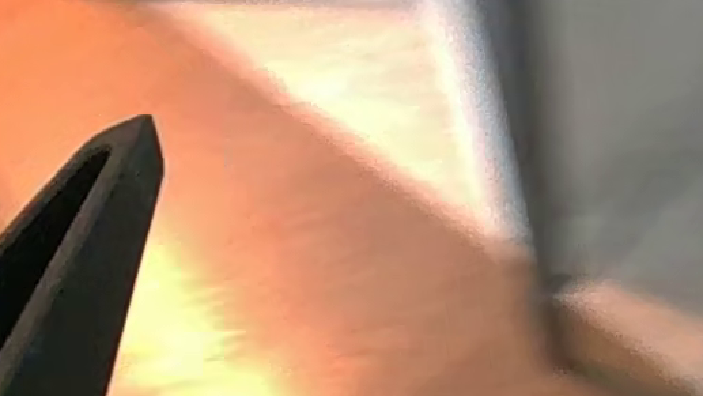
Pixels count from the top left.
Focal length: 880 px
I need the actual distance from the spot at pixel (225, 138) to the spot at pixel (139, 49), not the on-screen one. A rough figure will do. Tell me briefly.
They're about 0.4 m apart.
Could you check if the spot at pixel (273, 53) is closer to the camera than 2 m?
Yes
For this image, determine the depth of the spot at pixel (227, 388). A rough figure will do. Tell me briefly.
1.0 m, roughly.
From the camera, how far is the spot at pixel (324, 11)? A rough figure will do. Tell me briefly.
Maybe 1.6 m.
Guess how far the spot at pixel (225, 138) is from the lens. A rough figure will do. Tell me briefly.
Somewhere near 1.4 m.
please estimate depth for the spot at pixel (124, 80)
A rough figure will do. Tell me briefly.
1.6 m.
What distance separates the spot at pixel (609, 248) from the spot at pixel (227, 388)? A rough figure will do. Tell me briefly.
I'd say 0.5 m.
